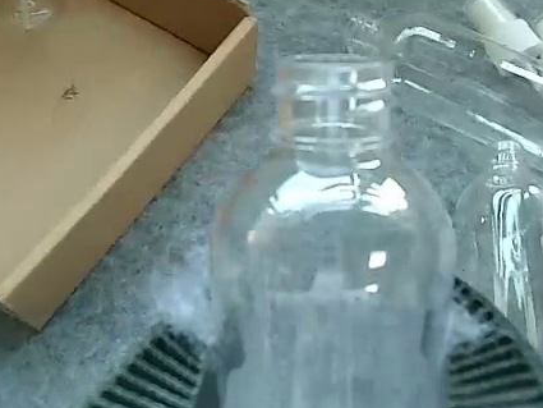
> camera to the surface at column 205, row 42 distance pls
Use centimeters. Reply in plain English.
The surface at column 205, row 42 sits about 27.8cm away.
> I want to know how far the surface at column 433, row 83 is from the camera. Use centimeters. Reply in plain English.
Roughly 28.4cm from the viewpoint.
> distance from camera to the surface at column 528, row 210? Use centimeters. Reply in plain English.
It's roughly 25.0cm from the lens.
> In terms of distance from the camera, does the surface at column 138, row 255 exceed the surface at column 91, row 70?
no
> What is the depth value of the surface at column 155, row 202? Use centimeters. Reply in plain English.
25.3cm from the camera.
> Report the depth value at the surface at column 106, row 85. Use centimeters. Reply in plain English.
27.8cm, roughly.
